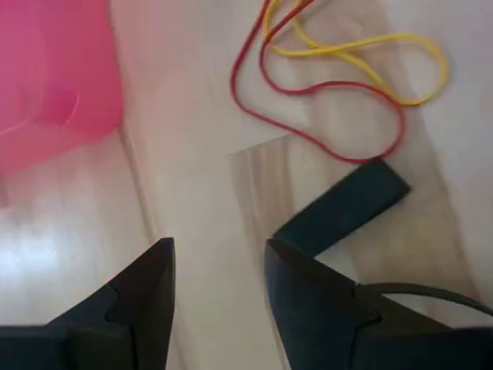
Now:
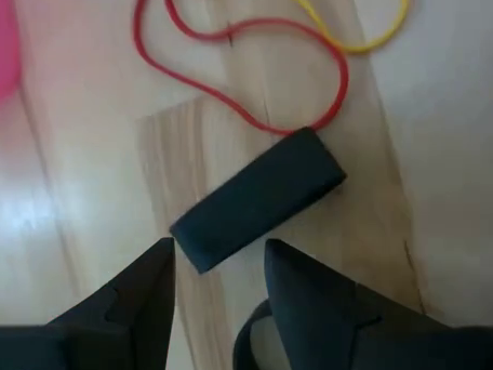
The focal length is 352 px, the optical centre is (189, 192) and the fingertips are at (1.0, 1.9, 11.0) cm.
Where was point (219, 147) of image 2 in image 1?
[303, 174]
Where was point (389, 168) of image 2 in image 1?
[439, 185]
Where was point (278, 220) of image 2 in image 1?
[358, 224]
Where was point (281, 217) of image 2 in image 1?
[361, 223]
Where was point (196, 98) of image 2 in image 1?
[283, 137]
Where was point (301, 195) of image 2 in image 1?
[381, 204]
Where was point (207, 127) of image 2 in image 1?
[292, 158]
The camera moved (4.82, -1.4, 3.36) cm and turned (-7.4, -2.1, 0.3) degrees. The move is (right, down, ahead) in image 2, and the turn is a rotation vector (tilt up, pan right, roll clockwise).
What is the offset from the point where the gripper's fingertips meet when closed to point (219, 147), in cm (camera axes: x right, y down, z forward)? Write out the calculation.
Same point in image 1: (303, 174)
Lens distortion: small
Without the rotation = (303, 174) rotated by (7.4, 2.1, -0.3) degrees = (319, 127)
Shift in x = 319 − 219 = 100 px
Pixels from centre = 319 − 189 = 130 px
Depth = (focal length × move right − pixels from centre × move ahead) ÷ shift = (352 × 4.82 − 130 × 3.36) ÷ 100 = (1696.64 − 436.8) ÷ 100 = 1259.84 ÷ 100 = 12.6 cm
Right of the camera = (x − centre x) × depth ÷ focal length = (219 − 189) × 12.6 ÷ 352 = 1.1 cm
Down from the camera = (y − centre y) × depth ÷ focal length = (147 − 192) × 12.6 ÷ 352 = -1.6 cm
Offset = (right, down, depth) − fingertips = (1.1, -1.6, 12.6) − (1.0, 1.9, 11.0) = (0.1, -3.5, 1.6) cm
Between the fingers? no
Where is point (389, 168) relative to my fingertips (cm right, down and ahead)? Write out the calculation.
Same point in image 1: (439, 185)
Lens distortion: small
Without the rotation = (439, 185) rotated by (7.4, 2.1, -0.3) degrees = (462, 137)
Shift in x = 462 − 389 = 73 px
Pixels from centre = 462 − 189 = 273 px
Depth = (focal length × move right − pixels from centre × move ahead) ÷ shift = (352 × 4.82 − 273 × 3.36) ÷ 73 = (1696.64 − 917.28) ÷ 73 = 779.36 ÷ 73 = 10.7 cm
Right of the camera = (x − centre x) × depth ÷ focal length = (389 − 189) × 10.7 ÷ 352 = 6.1 cm
Down from the camera = (y − centre y) × depth ÷ focal length = (168 − 192) × 10.7 ÷ 352 = -0.7 cm
Offset = (right, down, depth) − fingertips = (6.1, -0.7, 10.7) − (1.0, 1.9, 11.0) = (5.1, -2.6, -0.3) cm
Between the fingers? no
